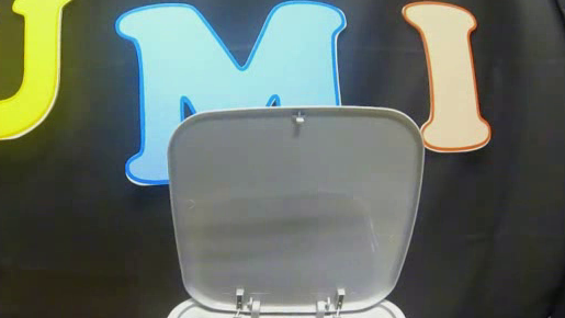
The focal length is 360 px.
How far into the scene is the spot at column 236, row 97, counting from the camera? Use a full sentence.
The camera sees the spot at column 236, row 97 at a depth of 471 millimeters.

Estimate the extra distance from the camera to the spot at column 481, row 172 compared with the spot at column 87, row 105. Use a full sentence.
The depth gap between the spot at column 87, row 105 and the farther spot at column 481, row 172 is 138 millimeters.

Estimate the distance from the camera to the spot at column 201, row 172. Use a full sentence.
The spot at column 201, row 172 lies at roughly 239 millimeters from the camera.

